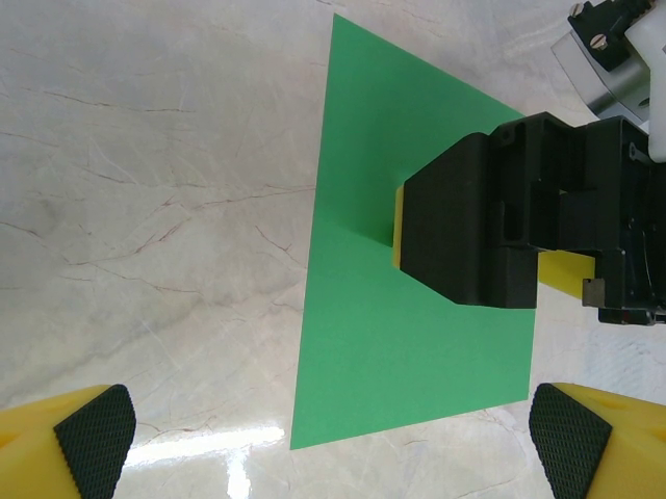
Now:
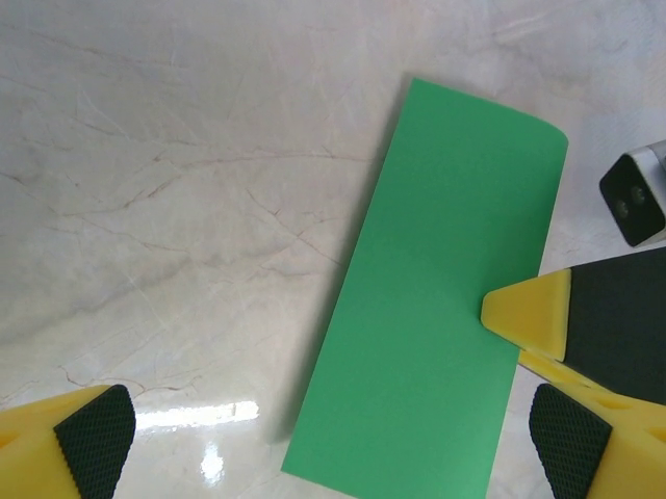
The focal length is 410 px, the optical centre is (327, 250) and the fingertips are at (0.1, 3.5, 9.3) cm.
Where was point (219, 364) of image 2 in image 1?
[233, 403]
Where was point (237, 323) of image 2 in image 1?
[251, 361]
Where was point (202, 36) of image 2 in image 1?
[208, 81]
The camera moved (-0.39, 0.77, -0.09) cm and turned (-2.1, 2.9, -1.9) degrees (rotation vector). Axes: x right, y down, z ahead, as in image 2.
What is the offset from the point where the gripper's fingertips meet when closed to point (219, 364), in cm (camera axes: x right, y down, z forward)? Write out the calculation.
In image 1: (233, 403)
Lens distortion: small
Corrected for the turn = (233, 403) rotated by (2.1, -2.9, 1.9) degrees = (207, 384)
Shift in y = 384 - 364 = 20 px
Pixels from centre = 384 - 250 = 134 px
Depth = (focal length * move down - pixels from centre * move ahead) / shift = (410 * 0.77 - 134 * (-0.09)) / 20 = (315.7 - (-12.06)) / 20 = 327.76 / 20 = 16.4 cm
Right of the camera = (x - centre x) * depth / focal length = (219 - 327) * 16.4 / 410 = -4.3 cm
Down from the camera = (y - centre y) * depth / focal length = (364 - 250) * 16.4 / 410 = 4.6 cm
Offset = (right, down, depth) - fingertips = (-4.3, 4.6, 16.4) - (0.1, 3.5, 9.3) = (-4.4, 1.1, 7.1) cm
Between the fingers? no
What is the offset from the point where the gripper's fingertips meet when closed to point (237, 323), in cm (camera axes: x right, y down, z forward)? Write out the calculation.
In image 1: (251, 361)
Lens distortion: small
Corrected for the turn = (251, 361) rotated by (2.1, -2.9, 1.9) degrees = (227, 343)
Shift in y = 343 - 323 = 20 px
Pixels from centre = 343 - 250 = 93 px
Depth = (focal length * move down - pixels from centre * move ahead) / shift = (410 * 0.77 - 93 * (-0.09)) / 20 = (315.7 - (-8.37)) / 20 = 324.07 / 20 = 16.2 cm
Right of the camera = (x - centre x) * depth / focal length = (237 - 327) * 16.2 / 410 = -3.6 cm
Down from the camera = (y - centre y) * depth / focal length = (323 - 250) * 16.2 / 410 = 2.9 cm
Offset = (right, down, depth) - fingertips = (-3.6, 2.9, 16.2) - (0.1, 3.5, 9.3) = (-3.7, -0.6, 6.9) cm
Between the fingers? no
